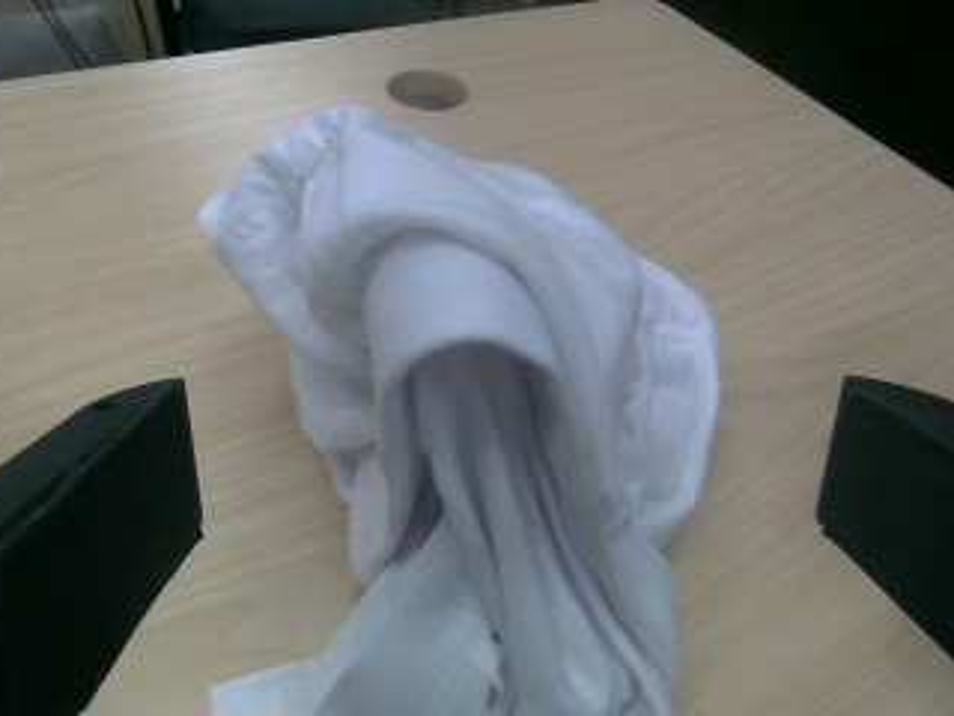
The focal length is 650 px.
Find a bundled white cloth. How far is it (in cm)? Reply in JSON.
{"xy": [460, 395], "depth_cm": 13.7}
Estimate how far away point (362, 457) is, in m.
0.214
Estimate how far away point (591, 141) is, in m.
0.379
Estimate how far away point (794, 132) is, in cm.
40.8
